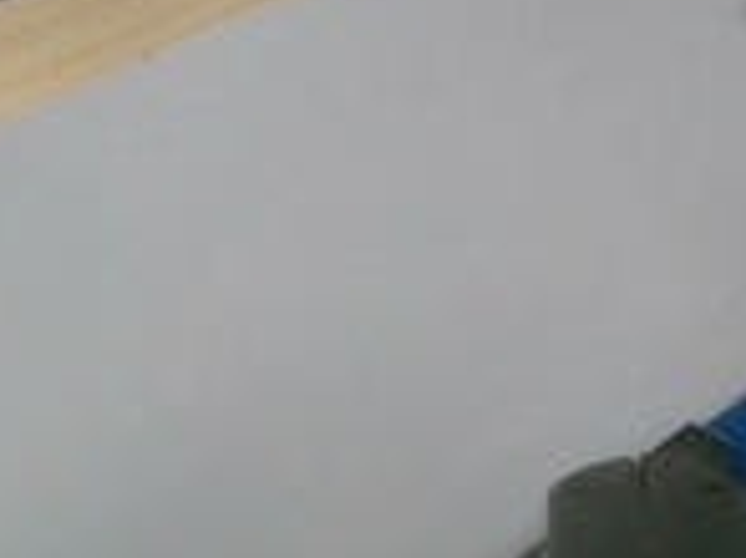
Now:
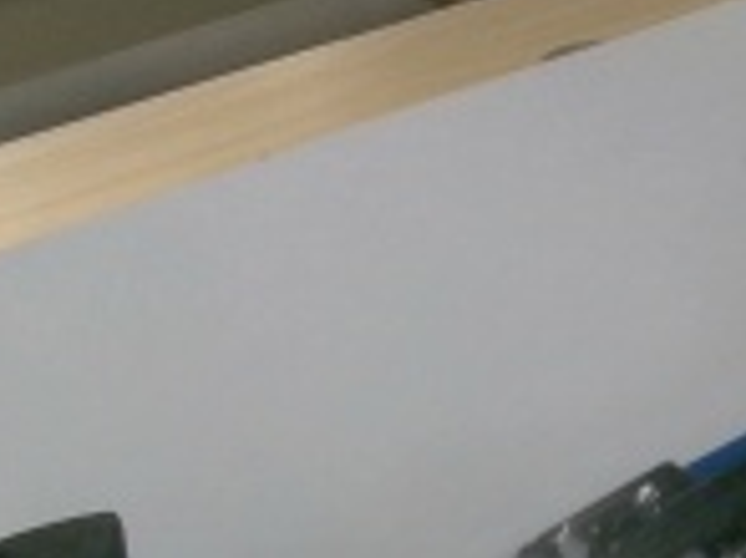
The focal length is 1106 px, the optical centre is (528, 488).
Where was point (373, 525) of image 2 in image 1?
[318, 535]
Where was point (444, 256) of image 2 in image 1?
[378, 166]
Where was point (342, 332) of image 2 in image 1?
[260, 276]
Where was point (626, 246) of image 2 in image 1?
[602, 133]
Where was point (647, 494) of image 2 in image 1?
[671, 476]
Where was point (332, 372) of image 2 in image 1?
[251, 332]
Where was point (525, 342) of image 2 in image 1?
[489, 270]
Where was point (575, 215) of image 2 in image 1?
[536, 99]
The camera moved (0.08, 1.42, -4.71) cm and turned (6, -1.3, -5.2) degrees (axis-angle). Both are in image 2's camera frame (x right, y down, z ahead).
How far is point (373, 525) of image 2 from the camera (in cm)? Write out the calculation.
Same point in image 1: (318, 535)
Lens distortion: small
With the camera's turn undone = (318, 535) rotated by (-6, 1.3, 5.2) degrees = (333, 633)
Parallax in y = 633 - 525 = 108 px
Pixels from centre = 633 - 488 = 145 px
Depth = (focal length * move down - pixels from centre * move ahead) / parallax = (1106 * 1.42 - 145 * (-4.71)) / 108 = (1570.52 - (-682.95)) / 108 = 2253.47 / 108 = 20.9 cm
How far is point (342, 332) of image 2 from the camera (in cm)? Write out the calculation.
Same point in image 1: (260, 276)
Lens distortion: small
With the camera's turn undone = (260, 276) rotated by (-6, 1.3, 5.2) degrees = (305, 373)
Parallax in y = 373 - 332 = 41 px
Pixels from centre = 373 - 488 = -115 px
Depth = (focal length * move down - pixels from centre * move ahead) / parallax = (1106 * 1.42 - (-115) * (-4.71)) / 41 = (1570.52 - 541.65) / 41 = 1028.87 / 41 = 25.1 cm
